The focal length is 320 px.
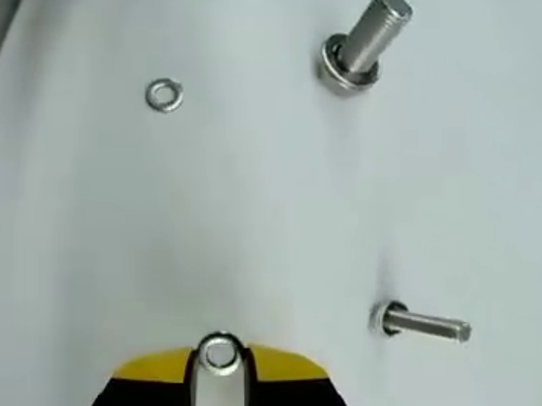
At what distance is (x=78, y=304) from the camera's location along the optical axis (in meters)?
0.13

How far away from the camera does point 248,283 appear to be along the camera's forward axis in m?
0.15

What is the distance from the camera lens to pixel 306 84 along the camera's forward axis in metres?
0.17

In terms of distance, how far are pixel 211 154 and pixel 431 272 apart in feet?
0.47

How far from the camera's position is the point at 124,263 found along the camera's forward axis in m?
0.14

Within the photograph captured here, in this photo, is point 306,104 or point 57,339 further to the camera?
point 306,104

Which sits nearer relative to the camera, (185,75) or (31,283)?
(31,283)

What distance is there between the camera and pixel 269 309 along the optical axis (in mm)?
148

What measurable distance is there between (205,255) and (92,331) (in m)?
0.07

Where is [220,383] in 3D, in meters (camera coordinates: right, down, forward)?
(-0.021, 0.086, 0.136)

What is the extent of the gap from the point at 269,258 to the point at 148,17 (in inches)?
6.12

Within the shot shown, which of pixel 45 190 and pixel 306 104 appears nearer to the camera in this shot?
pixel 45 190

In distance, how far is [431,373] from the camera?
0.537ft

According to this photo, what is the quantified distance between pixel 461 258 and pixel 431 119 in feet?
0.30

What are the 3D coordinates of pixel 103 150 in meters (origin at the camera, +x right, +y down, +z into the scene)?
(-0.082, -0.027, 0.143)

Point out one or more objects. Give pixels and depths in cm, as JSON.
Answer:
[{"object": "small washer", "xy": [222, 351], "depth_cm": 12.5}, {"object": "small bolt", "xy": [423, 322], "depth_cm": 12.8}]

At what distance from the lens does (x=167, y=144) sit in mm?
151

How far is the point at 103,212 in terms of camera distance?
138 millimetres
